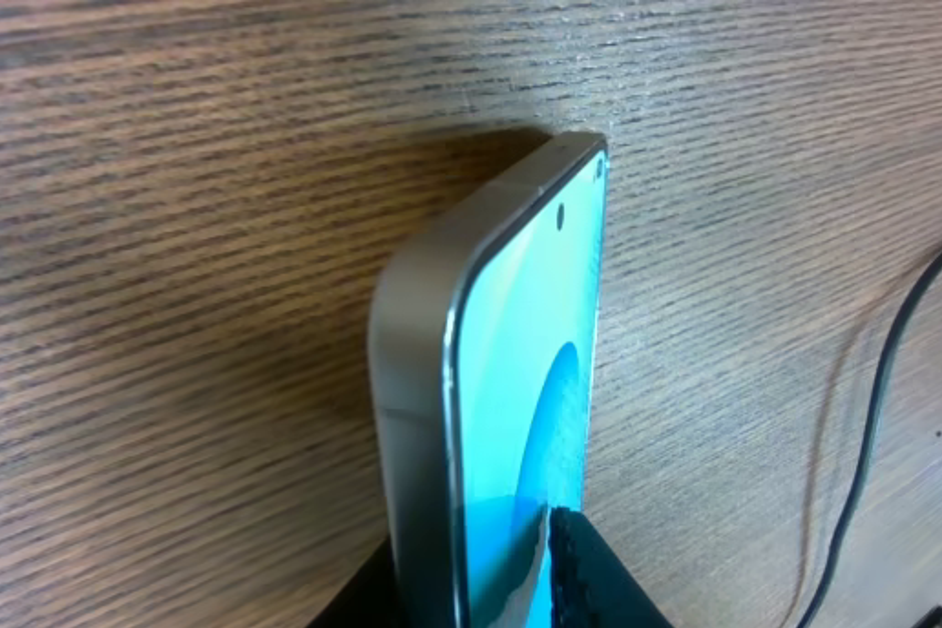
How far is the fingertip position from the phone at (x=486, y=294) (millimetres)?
It measures 58 mm.
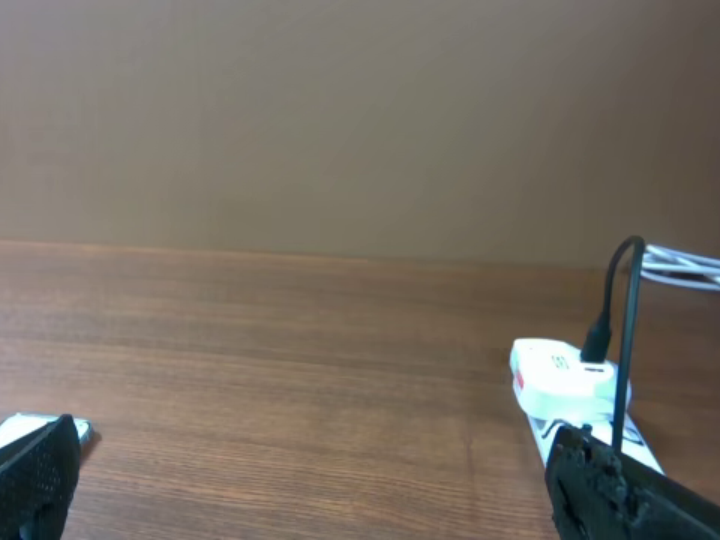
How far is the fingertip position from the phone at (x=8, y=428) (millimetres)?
It measures 346 mm.
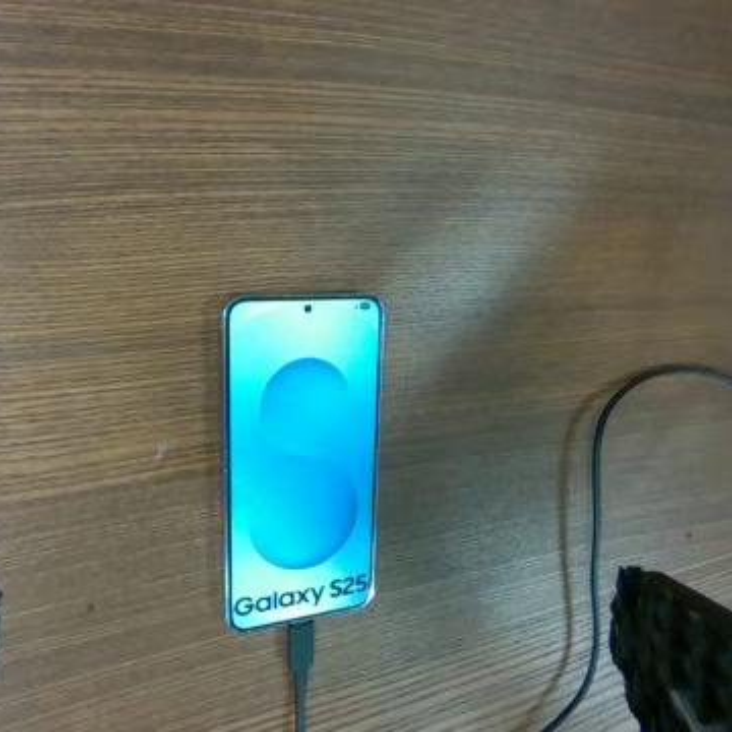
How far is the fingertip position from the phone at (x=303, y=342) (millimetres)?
It measures 183 mm.
